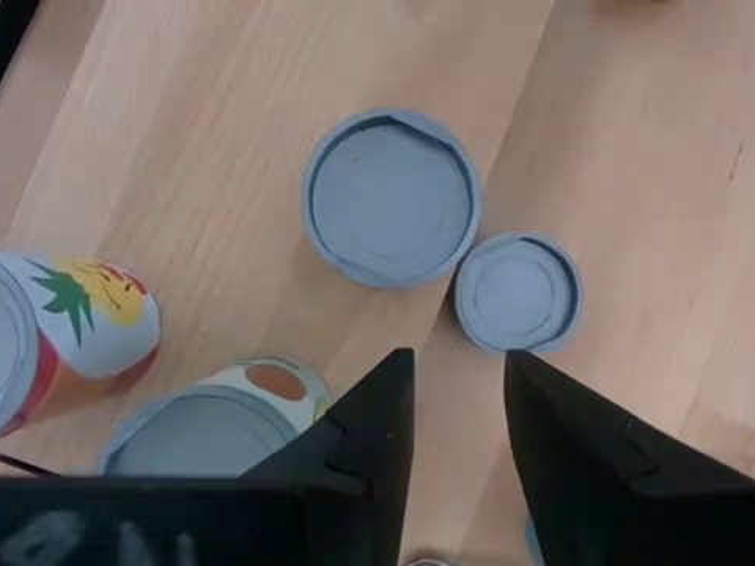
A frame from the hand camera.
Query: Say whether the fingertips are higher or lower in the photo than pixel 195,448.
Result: In the photo, the fingertips appear higher than pixel 195,448.
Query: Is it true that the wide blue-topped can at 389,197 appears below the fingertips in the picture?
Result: No.
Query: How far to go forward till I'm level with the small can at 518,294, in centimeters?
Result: Roughly 14.8 cm ahead of the tips.
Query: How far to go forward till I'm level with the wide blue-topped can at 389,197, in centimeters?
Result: Roughly 9.4 cm ahead of the tips.
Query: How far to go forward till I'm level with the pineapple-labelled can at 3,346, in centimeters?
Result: Roughly 3.7 cm ahead of the tips.
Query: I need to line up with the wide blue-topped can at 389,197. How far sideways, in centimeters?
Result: Roughly 1.9 cm to the left.
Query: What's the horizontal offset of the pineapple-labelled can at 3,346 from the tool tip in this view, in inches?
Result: I'd say 5.2 in to the left.
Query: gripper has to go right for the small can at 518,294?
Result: Yes
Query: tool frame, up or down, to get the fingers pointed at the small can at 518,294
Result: You'd move down.
